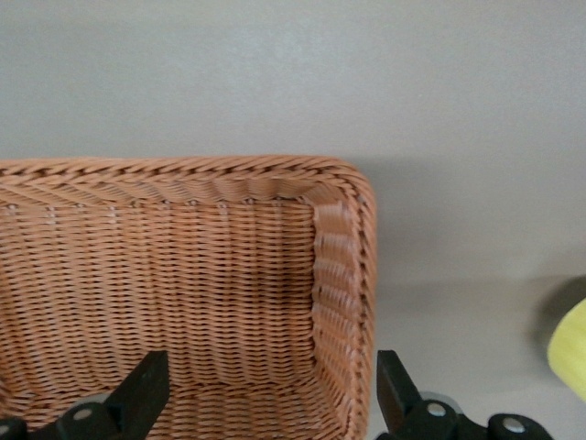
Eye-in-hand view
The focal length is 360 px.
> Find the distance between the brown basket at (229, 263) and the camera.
That's 11.3 inches.
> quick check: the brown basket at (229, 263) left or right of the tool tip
left
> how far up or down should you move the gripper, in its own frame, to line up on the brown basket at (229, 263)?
Should be 0.8 inches up.
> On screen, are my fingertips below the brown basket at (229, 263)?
Yes.
